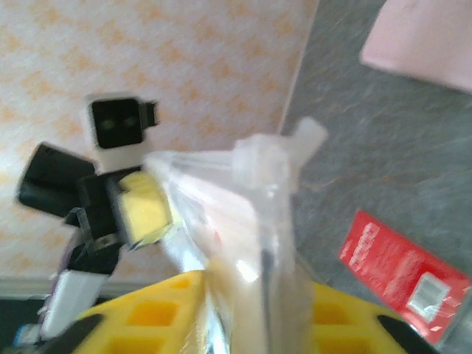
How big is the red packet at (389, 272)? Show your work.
Actual size ≈ 15.8 cm
Endpoints: (344, 244), (455, 313)
Apparent size = sqrt((455 - 344)^2 + (313 - 244)^2) = 131 px
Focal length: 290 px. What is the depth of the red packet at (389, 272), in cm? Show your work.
Distance = focal length * actual size / apparent size = 290 * 15.8 / 131 = 35.0 cm
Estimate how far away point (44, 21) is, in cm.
56.6
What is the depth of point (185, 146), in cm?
72.5
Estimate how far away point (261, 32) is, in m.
0.695
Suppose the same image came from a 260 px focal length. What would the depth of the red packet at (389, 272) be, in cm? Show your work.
Distance = focal length * actual size / apparent size = 260 * 15.8 / 131 = 31.4 cm
